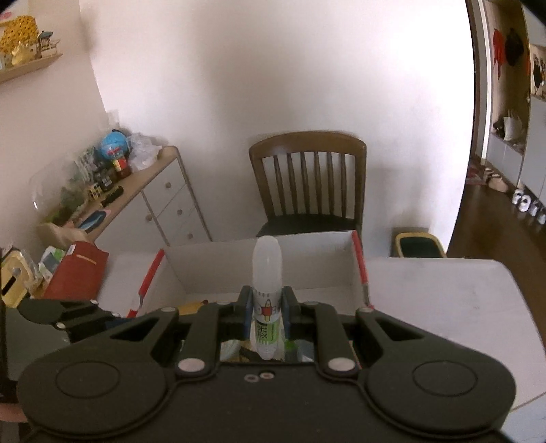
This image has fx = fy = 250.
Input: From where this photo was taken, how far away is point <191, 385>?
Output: 4.9 cm.
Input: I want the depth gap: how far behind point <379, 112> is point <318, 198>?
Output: 24.6 cm.
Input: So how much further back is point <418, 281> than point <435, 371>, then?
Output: 29.4 cm.
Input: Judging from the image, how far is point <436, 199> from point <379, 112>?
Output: 48.5 cm.
